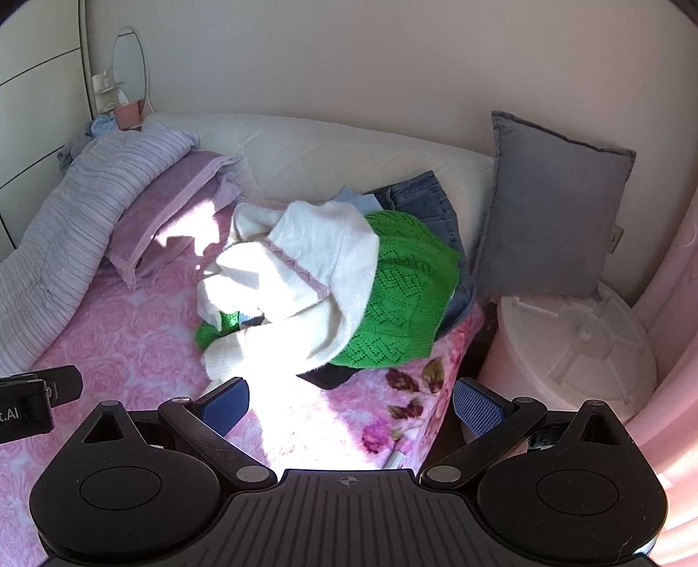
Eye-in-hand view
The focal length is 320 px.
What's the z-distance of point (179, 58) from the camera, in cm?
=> Point (179, 58) appears at a camera distance of 96.2 cm.
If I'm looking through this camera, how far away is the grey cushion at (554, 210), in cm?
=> Measured from the camera, the grey cushion at (554, 210) is 58.7 cm away.
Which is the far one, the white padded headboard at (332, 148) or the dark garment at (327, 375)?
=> Between the white padded headboard at (332, 148) and the dark garment at (327, 375), the greater distance from the camera belongs to the white padded headboard.
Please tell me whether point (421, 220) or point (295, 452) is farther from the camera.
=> Comparing point (421, 220) with point (295, 452), the object at greater depth is point (421, 220).
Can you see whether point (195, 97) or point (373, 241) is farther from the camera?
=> Of the pair point (195, 97) and point (373, 241), the one farther out is point (195, 97).
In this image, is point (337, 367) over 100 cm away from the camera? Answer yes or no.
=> No
